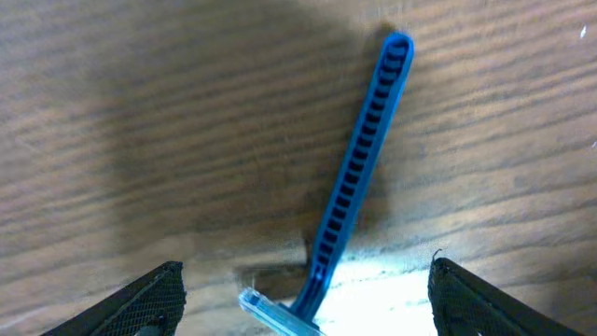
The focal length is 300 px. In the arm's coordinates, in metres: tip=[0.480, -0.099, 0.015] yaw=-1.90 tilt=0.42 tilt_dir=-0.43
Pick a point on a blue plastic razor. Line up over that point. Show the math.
Blue plastic razor: at (286, 320)
Where the gripper would land: (296, 252)
Gap right in the image ≈ -0.003 m
Gap up in the image ≈ -0.023 m
Image right, in the arm's axes = (cos(yaw), sin(yaw)) = (cos(-1.90), sin(-1.90)) = (-0.323, -0.946)
Image up, in the arm's axes = (-sin(yaw), cos(yaw)) = (0.946, -0.323)
Move = gap right × image right + gap up × image up = -0.003 × (-0.323, -0.946) + (-0.023) × (0.946, -0.323) = (-0.021, 0.010) m
Target = tip + move = (0.480, -0.099) + (-0.021, 0.010) = (0.459, -0.089) m
Length of the move = √((-0.021)² + 0.010²) = 0.023 m
Lined up to begin with (within 0.02 m)? 0.023 ≥ 0.02, so no
